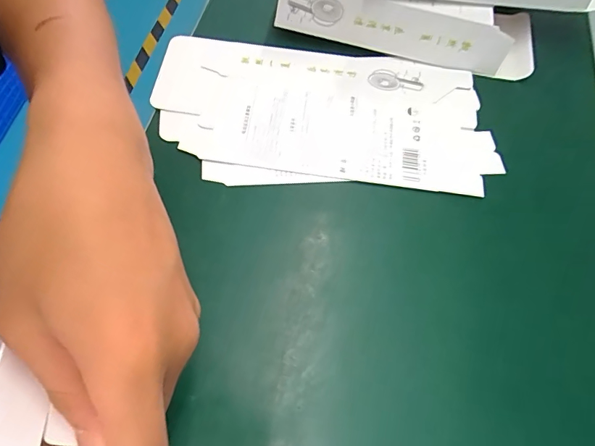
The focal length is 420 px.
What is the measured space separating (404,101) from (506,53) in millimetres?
108

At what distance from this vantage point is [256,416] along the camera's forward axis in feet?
0.86

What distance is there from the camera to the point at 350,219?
331mm

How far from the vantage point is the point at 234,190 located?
13.04 inches

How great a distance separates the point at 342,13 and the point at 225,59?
113mm

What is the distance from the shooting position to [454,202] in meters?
0.35

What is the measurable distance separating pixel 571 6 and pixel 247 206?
1.204 ft

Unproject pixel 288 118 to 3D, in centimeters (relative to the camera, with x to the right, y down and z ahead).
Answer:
(-0.9, -9.1, 36.3)

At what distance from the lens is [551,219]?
350 mm

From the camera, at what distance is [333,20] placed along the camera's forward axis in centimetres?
38.4

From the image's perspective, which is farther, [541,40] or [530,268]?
[541,40]

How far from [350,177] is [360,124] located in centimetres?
5.8

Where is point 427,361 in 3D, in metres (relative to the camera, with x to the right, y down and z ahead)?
(0.090, 0.096, 0.295)

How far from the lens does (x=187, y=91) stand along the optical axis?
36.5 centimetres

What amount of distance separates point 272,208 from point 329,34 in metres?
0.19

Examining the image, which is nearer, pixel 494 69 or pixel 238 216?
pixel 238 216

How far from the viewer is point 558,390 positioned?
0.30 meters

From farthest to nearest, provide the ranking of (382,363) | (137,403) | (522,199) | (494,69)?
(494,69), (522,199), (382,363), (137,403)

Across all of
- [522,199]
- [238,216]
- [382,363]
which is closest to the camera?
[382,363]

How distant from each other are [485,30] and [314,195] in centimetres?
22.8

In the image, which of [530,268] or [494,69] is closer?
[530,268]

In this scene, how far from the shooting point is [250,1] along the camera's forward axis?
1.369ft

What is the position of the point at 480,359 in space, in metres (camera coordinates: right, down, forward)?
(0.129, 0.097, 0.304)
